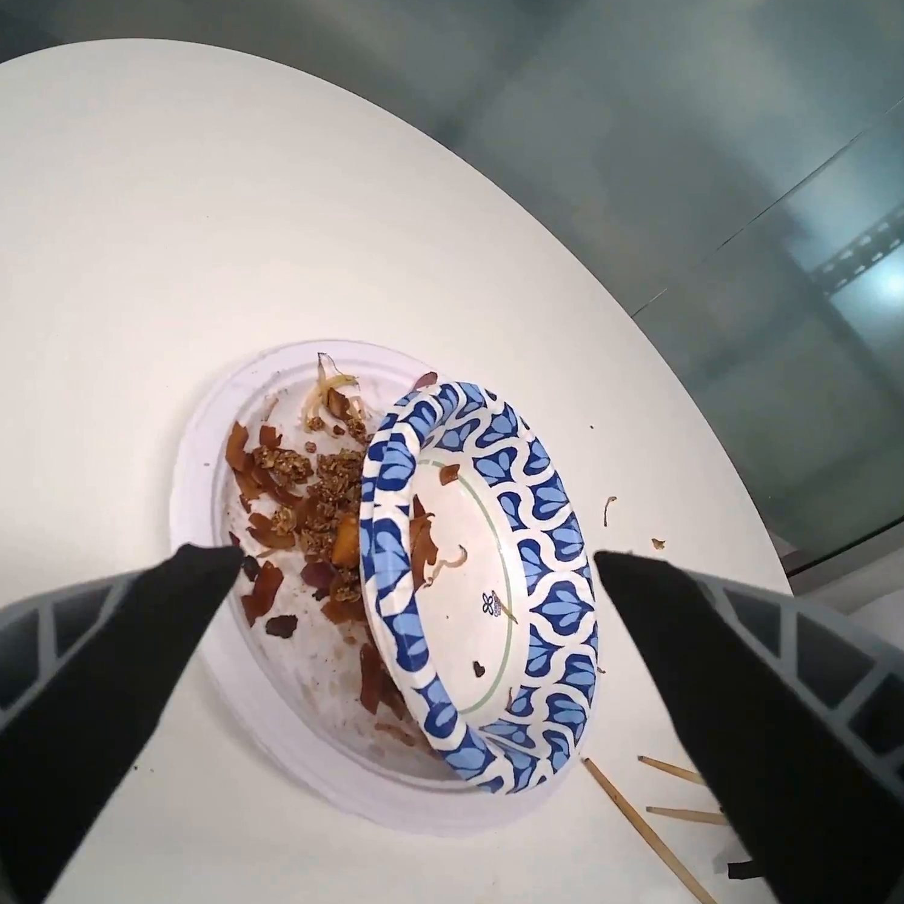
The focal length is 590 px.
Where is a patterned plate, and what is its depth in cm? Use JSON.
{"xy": [487, 628], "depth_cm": 30.9}
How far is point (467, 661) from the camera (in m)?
0.29
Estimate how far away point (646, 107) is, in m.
0.81
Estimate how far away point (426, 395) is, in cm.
25.5
